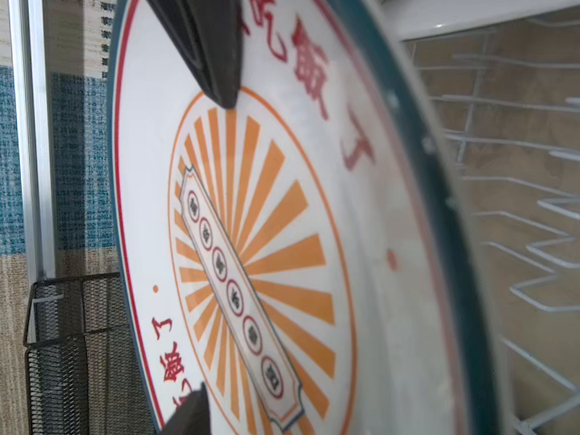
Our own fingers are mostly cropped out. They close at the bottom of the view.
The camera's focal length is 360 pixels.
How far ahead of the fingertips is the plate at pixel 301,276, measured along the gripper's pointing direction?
0.6 inches.
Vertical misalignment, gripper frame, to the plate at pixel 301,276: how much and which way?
1.2 inches up.
